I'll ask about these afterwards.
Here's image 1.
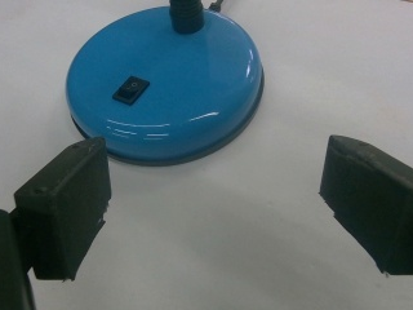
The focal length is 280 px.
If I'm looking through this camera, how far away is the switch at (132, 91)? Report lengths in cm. 17.3 cm
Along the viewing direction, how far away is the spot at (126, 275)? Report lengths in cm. 14.2 cm
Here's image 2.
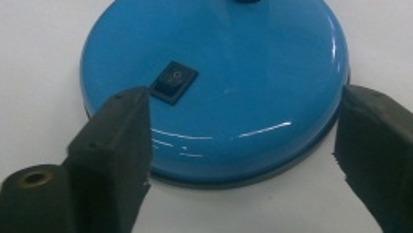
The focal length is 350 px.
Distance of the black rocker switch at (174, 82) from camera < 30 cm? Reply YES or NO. YES
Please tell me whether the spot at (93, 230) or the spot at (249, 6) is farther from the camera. the spot at (249, 6)
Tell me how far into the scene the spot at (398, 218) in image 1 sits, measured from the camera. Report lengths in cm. 7.3 cm
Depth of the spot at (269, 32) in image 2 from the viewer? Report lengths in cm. 17.3 cm
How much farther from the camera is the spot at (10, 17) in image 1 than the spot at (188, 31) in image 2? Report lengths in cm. 9.8 cm
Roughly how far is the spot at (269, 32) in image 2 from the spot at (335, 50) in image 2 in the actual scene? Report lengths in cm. 3.3 cm
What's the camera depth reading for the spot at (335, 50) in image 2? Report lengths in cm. 16.7 cm
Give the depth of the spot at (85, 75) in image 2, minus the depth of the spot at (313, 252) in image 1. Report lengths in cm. 2.7 cm
